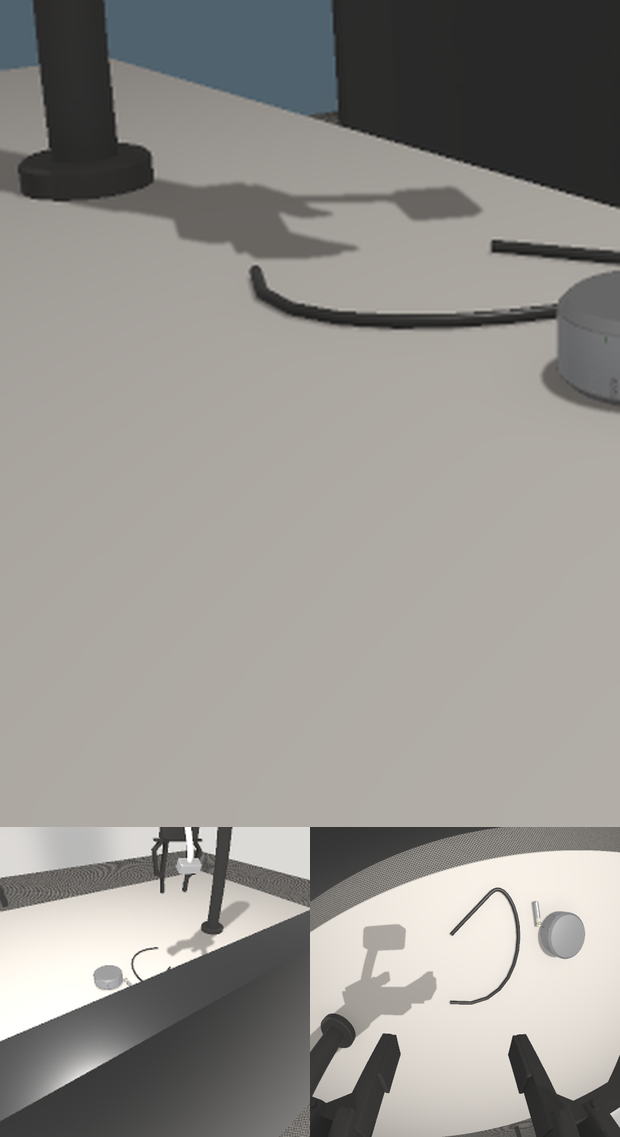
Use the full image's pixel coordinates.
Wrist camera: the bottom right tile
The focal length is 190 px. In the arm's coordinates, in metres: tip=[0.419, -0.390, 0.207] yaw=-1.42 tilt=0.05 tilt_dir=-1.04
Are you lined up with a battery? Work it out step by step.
Battery: pixel (536, 913)
Where the gripper would land: (448, 945)
Error right in the picture: about 0.151 m
Error up in the picture: about 0.062 m
Picture right, in the arm's axes = (cos(yaw), sin(yaw)) = (cos(-1.42), sin(-1.42)) = (0.150, -0.989)
Picture up, in the arm's axes = (-sin(yaw), cos(yaw)) = (0.989, 0.150)
Move = error right * picture right + error up * picture up = 0.151 * (0.150, -0.989) + 0.062 * (0.989, 0.150) = (0.084, -0.140) m
New position = tip + move = (0.419, -0.390) + (0.084, -0.140) = (0.503, -0.530) m
Length of the move = sqrt(0.084^2 + (-0.140)^2) = 0.163 m
Lined up (within 0.02 m)? 0.163 >= 0.02, so no
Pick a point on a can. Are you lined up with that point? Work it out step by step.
Can: pixel (563, 934)
Where the gripper would land: (448, 945)
Error right in the picture: about 0.195 m
Error up in the picture: about 0.033 m
Picture right, in the arm's axes = (cos(yaw), sin(yaw)) = (cos(-1.42), sin(-1.42)) = (0.150, -0.989)
Picture up, in the arm's axes = (-sin(yaw), cos(yaw)) = (0.989, 0.150)
Move = error right * picture right + error up * picture up = 0.195 * (0.150, -0.989) + 0.033 * (0.989, 0.150) = (0.062, -0.188) m
New position = tip + move = (0.419, -0.390) + (0.062, -0.188) = (0.481, -0.578) m
Length of the move = sqrt(0.062^2 + (-0.188)^2) = 0.198 m
Lined up (within 0.02 m)? 0.198 >= 0.02, so no
